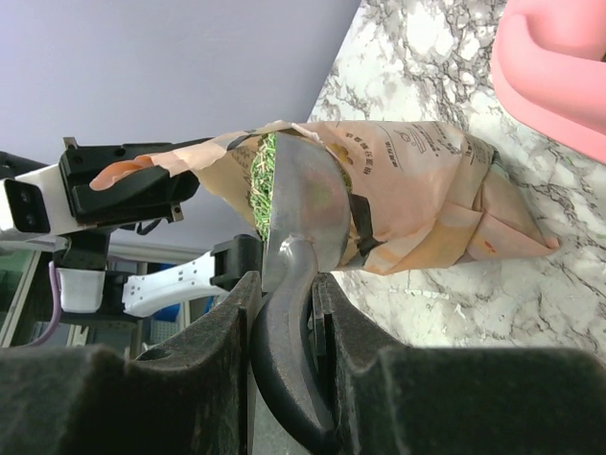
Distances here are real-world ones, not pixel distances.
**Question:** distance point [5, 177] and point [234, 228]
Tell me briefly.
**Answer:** Estimated: 0.645 meters.

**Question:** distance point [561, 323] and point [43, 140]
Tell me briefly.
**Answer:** Estimated: 0.790 meters.

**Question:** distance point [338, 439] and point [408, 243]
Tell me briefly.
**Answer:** Estimated: 0.212 meters.

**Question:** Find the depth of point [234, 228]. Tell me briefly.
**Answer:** The depth is 0.927 meters.

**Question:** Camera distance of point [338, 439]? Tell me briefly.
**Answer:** Depth: 0.077 meters.

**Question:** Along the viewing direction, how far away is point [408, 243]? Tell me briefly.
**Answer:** The depth is 0.274 meters.

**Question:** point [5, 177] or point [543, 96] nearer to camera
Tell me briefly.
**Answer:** Closer: point [543, 96]

